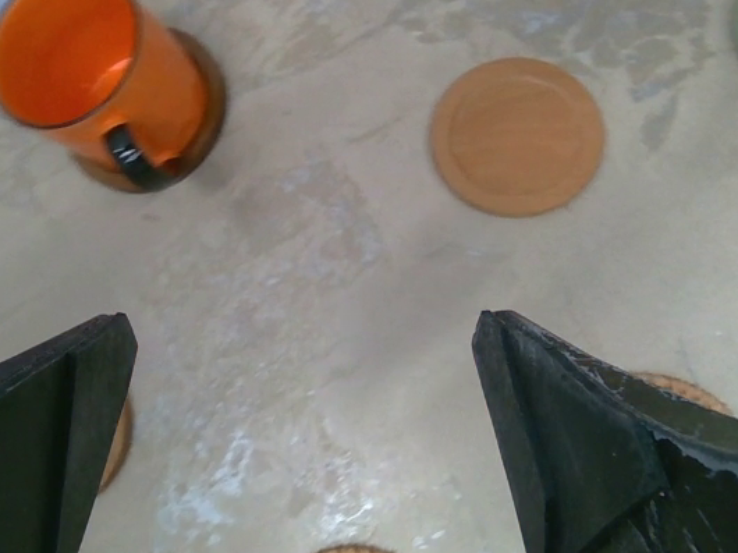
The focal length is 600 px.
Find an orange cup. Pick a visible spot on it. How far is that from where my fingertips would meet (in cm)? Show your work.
Where the fingertips would meet: at (306, 327), depth ~ 14.8 cm
Orange cup: at (96, 80), depth ~ 35.5 cm
Forward = object depth - fingertip depth = 35.5 - 14.8 = 20.7 cm
Right of the fingertips ~ -13.6 cm
Down from the fingertips ~ -11.2 cm
Distance = sqrt(forward**2 + right**2 + down**2) = sqrt(20.7**2 + (-13.6)**2 + (-11.2)**2) = 27.2 cm
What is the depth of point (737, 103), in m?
0.307
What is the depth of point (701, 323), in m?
0.288
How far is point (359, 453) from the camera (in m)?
0.309
